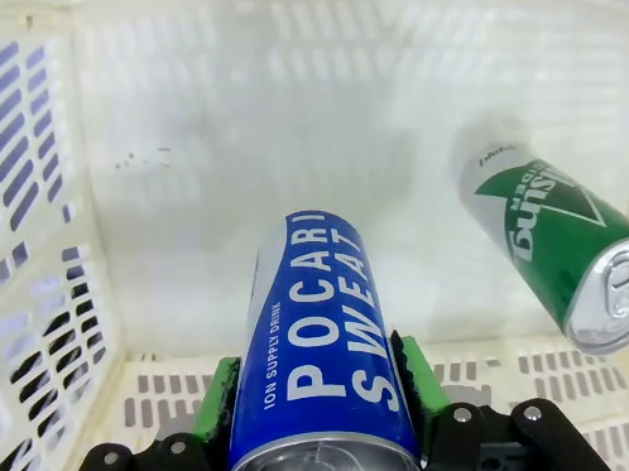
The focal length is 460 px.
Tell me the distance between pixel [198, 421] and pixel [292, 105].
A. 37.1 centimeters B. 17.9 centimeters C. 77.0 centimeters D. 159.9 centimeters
B
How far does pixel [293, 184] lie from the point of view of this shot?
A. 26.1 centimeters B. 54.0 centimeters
A
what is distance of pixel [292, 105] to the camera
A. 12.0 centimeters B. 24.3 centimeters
B
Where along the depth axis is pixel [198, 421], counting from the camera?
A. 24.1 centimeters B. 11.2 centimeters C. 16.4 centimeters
B
